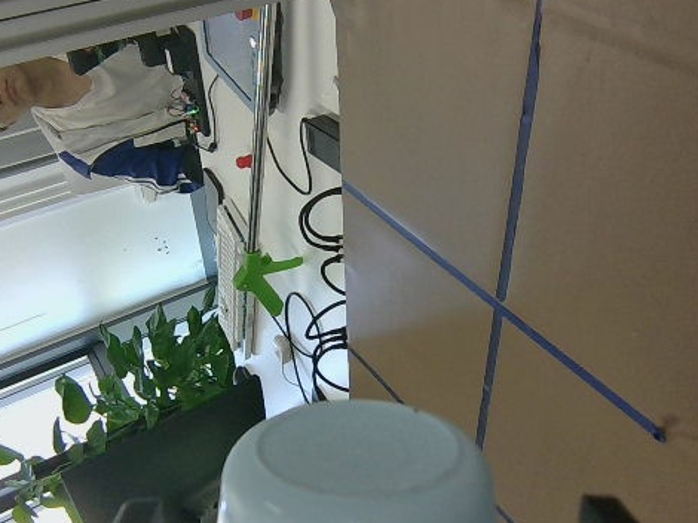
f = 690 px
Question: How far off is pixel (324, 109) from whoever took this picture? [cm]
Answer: about 86.1 centimeters

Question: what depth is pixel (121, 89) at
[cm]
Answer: about 151.5 centimeters

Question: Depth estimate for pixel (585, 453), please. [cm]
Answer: about 54.2 centimeters

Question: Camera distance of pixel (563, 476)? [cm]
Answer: about 57.8 centimeters

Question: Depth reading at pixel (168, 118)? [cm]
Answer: about 156.2 centimeters

